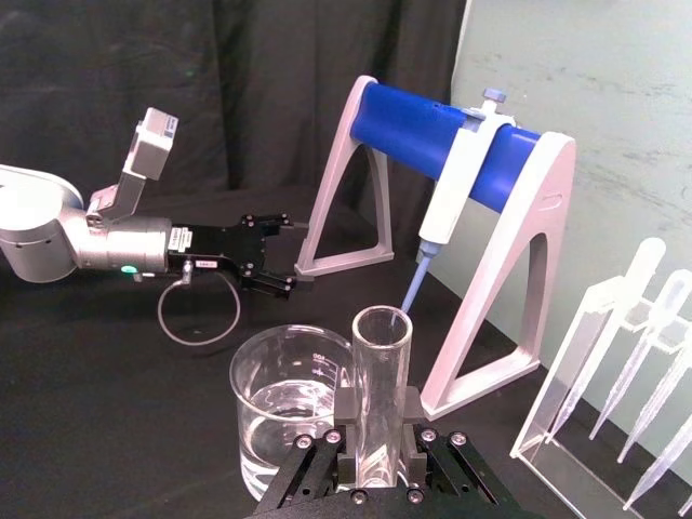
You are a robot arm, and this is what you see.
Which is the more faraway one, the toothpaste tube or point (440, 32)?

I don't see the toothpaste tube anywhere in the frame.

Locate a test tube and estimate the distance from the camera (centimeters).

(378, 373), 12.7 centimeters

